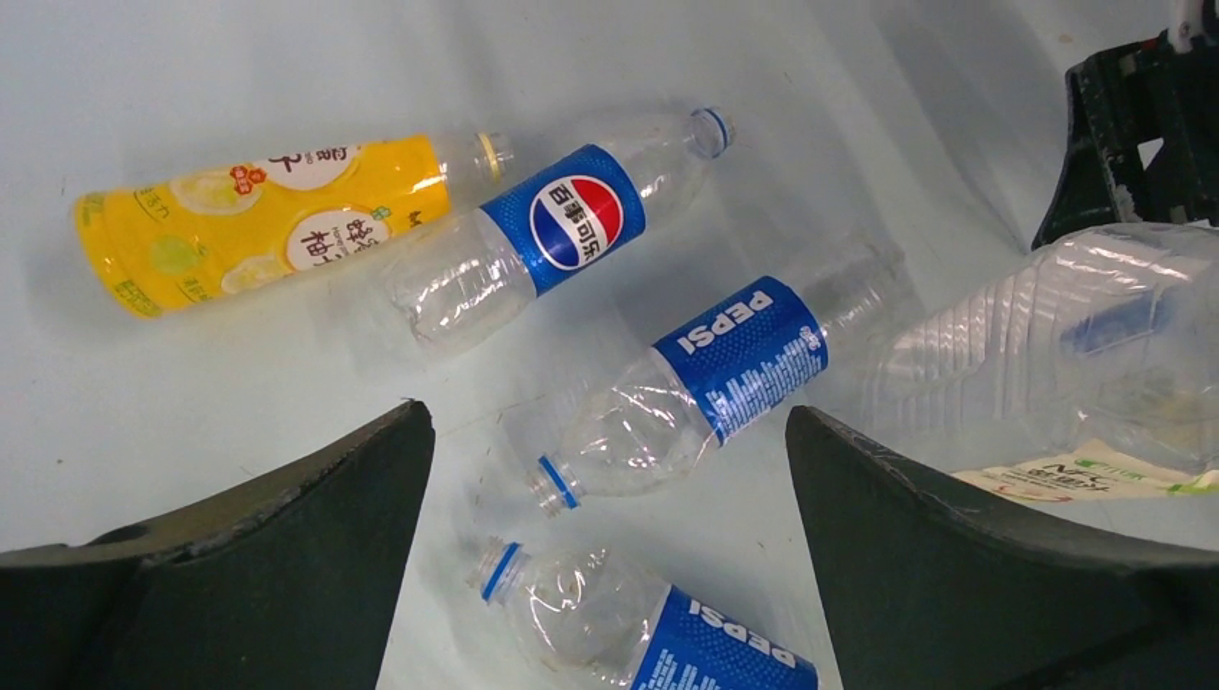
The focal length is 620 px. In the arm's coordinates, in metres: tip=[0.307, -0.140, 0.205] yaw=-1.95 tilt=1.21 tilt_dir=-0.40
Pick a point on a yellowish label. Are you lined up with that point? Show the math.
Yellowish label: pixel (191, 237)
Going straight down, the gripper lands at: (589, 488)
Error right in the picture ≈ -0.194 m
Error up in the picture ≈ 0.112 m
Picture right, in the arm's axes = (cos(yaw), sin(yaw)) = (cos(-1.95), sin(-1.95)) = (-0.370, -0.929)
Picture up, in the arm's axes = (-sin(yaw), cos(yaw)) = (0.929, -0.370)
Move = error right · picture right + error up · picture up = -0.194 · (-0.370, -0.929) + 0.112 · (0.929, -0.370) = (0.176, 0.139) m
Target = tip + move = (0.307, -0.140) + (0.176, 0.139) = (0.483, -0.001) m
Length of the move = √(0.176² + 0.139²) = 0.224 m
Lined up (within 0.02 m)? 0.224 ≥ 0.02, so no
